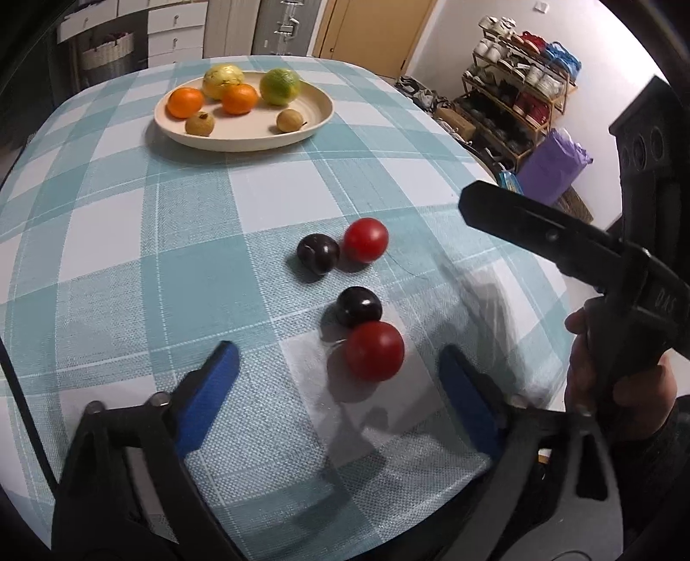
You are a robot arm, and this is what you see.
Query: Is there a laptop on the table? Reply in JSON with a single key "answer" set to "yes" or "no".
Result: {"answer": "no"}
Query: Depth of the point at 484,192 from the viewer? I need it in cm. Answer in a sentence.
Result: The depth is 8.9 cm.
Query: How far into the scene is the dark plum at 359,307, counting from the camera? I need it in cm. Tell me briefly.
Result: About 14.0 cm.
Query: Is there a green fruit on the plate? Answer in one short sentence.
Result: Yes, there is a green fruit on the plate.
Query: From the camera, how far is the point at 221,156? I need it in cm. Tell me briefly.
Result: Estimated at 20.6 cm.
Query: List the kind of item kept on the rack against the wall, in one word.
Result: Shoes
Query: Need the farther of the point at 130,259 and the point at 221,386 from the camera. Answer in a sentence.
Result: The point at 130,259 lies farther out.
